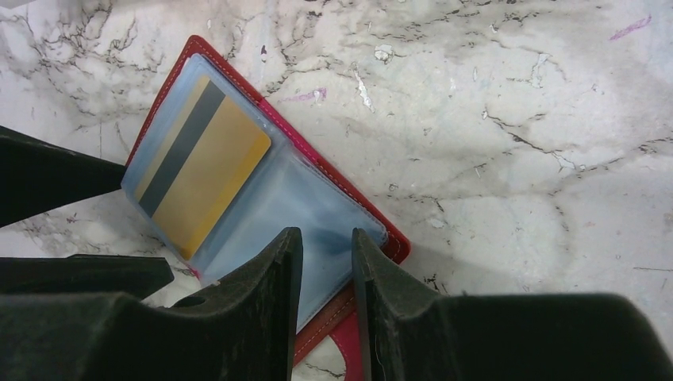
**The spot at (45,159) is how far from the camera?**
Approximately 17.5cm.

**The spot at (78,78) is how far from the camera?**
Approximately 23.1cm.

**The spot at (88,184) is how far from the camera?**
Approximately 19.7cm.

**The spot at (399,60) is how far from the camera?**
Approximately 14.2cm.

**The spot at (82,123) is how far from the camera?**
Approximately 23.4cm.

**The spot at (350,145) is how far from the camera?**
Approximately 15.4cm.

